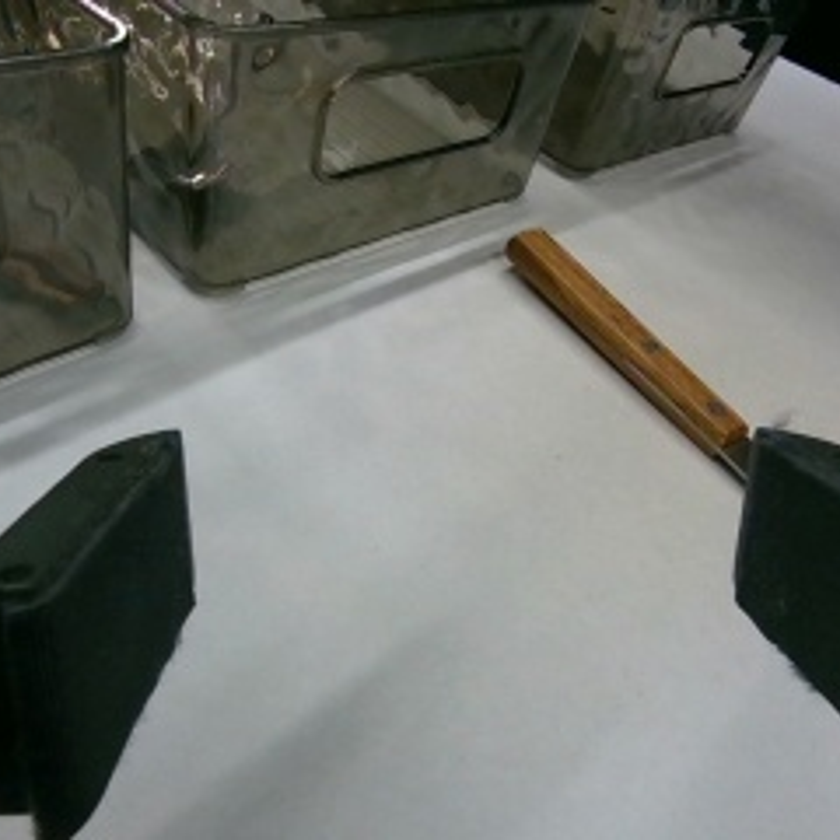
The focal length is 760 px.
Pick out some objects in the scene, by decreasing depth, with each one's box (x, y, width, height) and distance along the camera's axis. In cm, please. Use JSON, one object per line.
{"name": "clear gray plastic bin", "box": [546, 0, 256, 172], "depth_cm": 30.6}
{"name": "wooden handled tool", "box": [508, 228, 241, 255], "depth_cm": 24.8}
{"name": "clear gray plastic bin", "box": [105, 0, 483, 287], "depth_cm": 19.4}

